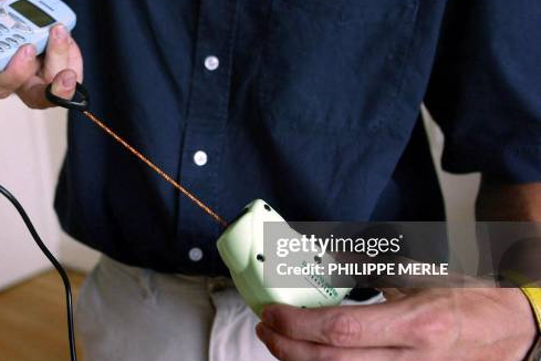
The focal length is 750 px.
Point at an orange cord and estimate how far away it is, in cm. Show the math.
Location: (156, 168)
Edge pixels: (84, 111), (227, 225)
Size in pixels = √((227 − 84)² + (225 − 111)²) = 183 px
Actual size ≈ 16.9 cm
Distance from the camera = focal length × actual size / size in pixels = 750 × 16.9 / 183 = 69.3 cm
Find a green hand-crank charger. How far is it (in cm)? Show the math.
Location: (252, 260)
Edge pixels: (227, 227), (313, 307)
Size in pixels = √((313 − 227)² + (307 − 227)²) = 117 px
Actual size ≈ 9.3 cm
Distance from the camera = focal length × actual size / size in pixels = 750 × 9.3 / 117 = 59.6 cm
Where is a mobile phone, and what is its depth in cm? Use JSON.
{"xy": [10, 29], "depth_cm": 70.5}
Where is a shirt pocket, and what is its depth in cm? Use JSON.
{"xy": [336, 45], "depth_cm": 72.4}
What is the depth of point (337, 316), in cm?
54.5
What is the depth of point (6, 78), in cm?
69.8
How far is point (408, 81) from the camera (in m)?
0.726
